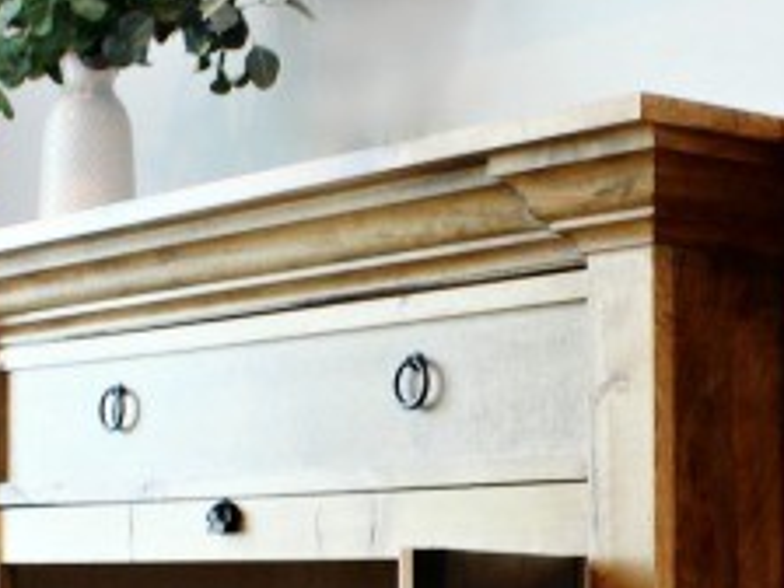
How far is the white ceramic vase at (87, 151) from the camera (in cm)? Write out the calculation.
Edge pixels: (79, 64), (79, 214)
True size: about 17.1 cm
Size in the image = 214 - 64 = 150 px
Focal length: about 2300 px
Depth = focal length * true size / size in the image = 2300 * 17.1 / 150 = 262.2 cm
